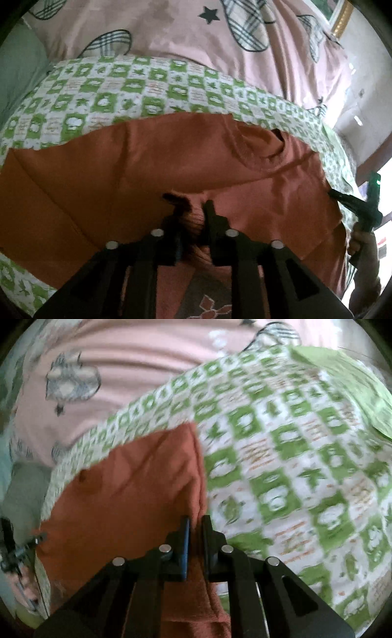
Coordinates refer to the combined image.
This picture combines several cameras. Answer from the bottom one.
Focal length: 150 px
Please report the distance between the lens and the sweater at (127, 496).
About 199mm

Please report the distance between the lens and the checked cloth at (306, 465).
About 116mm

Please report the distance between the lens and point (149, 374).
About 293mm

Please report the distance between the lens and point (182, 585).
About 95mm

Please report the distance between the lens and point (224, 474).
About 155mm

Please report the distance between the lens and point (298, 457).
About 123mm

